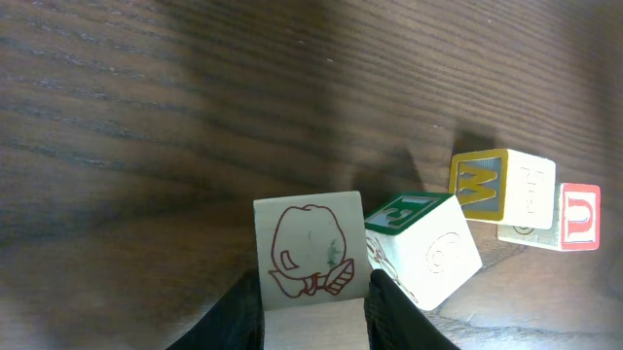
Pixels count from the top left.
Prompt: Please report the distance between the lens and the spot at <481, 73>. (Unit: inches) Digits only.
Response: 6.3

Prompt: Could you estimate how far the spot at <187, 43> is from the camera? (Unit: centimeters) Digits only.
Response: 10.6

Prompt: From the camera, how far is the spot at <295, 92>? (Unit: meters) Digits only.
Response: 0.121

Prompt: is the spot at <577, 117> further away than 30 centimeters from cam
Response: no

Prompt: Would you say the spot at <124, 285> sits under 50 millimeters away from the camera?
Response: no

